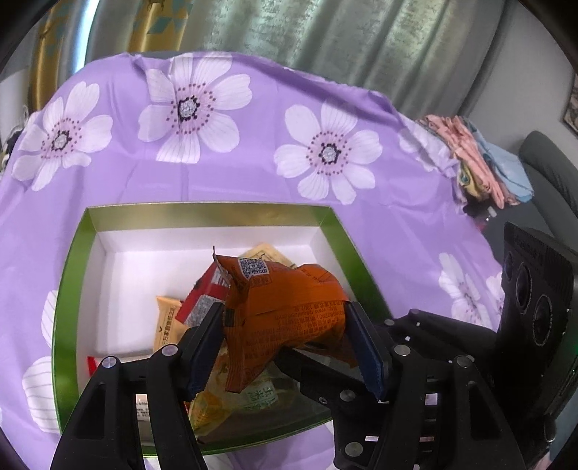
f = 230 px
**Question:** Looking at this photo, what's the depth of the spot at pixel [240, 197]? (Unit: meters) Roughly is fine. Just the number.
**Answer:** 0.34

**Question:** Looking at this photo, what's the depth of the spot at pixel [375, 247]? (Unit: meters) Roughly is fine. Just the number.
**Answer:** 0.34

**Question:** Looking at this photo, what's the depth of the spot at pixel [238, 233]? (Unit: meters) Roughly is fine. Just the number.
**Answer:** 0.24

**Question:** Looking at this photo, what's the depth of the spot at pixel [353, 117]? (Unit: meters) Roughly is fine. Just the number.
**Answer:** 0.43

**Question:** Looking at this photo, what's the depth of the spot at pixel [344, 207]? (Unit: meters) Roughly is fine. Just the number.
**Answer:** 0.39

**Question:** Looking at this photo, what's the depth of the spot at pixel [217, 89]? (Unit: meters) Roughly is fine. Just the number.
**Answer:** 0.33

